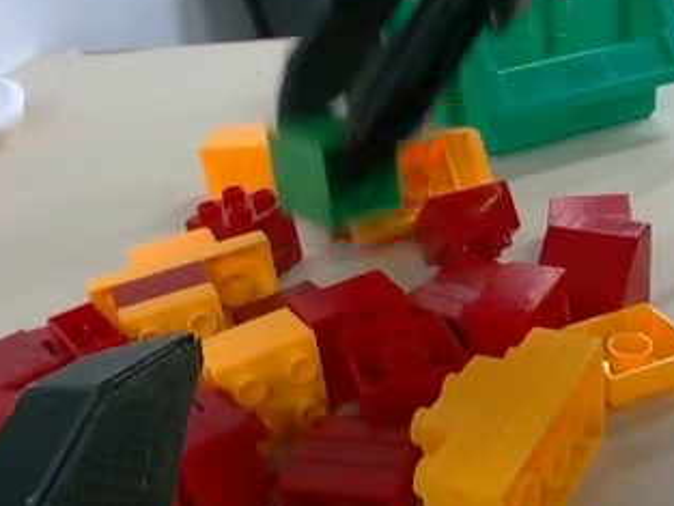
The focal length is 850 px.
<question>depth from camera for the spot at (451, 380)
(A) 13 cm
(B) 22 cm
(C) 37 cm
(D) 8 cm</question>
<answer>(B)</answer>
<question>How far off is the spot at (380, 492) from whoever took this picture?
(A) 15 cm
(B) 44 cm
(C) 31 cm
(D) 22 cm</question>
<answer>(D)</answer>
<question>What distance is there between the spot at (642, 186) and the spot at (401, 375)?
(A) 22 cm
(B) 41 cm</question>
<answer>(A)</answer>
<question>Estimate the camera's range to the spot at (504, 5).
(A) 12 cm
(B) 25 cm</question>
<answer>(B)</answer>
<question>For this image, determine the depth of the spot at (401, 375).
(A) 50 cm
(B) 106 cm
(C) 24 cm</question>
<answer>(C)</answer>
